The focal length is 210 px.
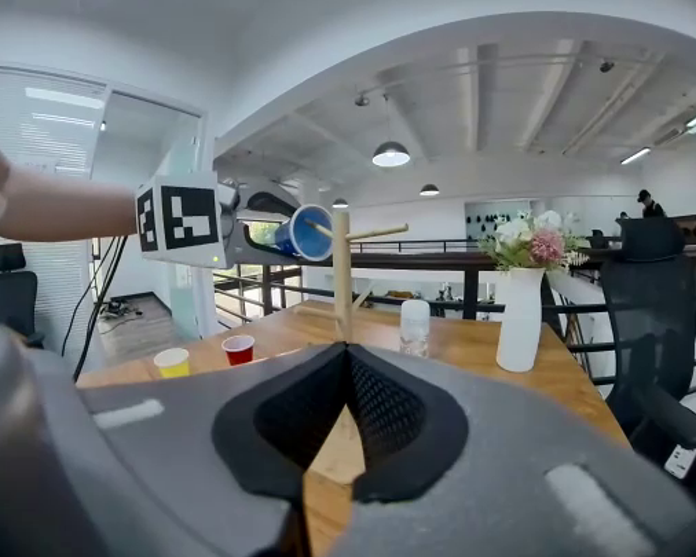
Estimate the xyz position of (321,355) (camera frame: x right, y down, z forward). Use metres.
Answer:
(-0.013, 0.037, 0.099)

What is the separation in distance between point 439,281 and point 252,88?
5.440m

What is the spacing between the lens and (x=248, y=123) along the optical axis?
1.330 metres

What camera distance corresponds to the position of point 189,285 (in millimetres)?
1674

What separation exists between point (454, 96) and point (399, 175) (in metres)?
2.945

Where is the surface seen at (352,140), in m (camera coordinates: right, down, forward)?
(0.108, -2.998, 3.915)

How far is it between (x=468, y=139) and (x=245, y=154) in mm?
5251

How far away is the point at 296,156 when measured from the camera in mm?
4383

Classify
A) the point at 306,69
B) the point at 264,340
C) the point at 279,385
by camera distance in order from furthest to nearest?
the point at 306,69 → the point at 264,340 → the point at 279,385

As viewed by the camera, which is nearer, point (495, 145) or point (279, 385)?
point (279, 385)

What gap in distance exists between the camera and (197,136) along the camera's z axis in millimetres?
1357

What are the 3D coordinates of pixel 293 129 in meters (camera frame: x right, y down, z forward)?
(-1.065, -2.816, 3.274)

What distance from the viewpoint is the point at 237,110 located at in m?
1.336

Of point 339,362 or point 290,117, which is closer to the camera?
point 339,362

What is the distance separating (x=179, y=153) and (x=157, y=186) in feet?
7.132

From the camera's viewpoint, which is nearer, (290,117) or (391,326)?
(391,326)

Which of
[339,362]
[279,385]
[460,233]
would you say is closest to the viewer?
[279,385]

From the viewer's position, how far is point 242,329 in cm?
67.7

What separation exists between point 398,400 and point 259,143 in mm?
4894

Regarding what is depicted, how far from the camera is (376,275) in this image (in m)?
6.239

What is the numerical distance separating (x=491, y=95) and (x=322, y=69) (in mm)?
3580

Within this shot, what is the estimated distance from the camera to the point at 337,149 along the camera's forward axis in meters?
4.181

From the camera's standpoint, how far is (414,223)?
575.5 cm
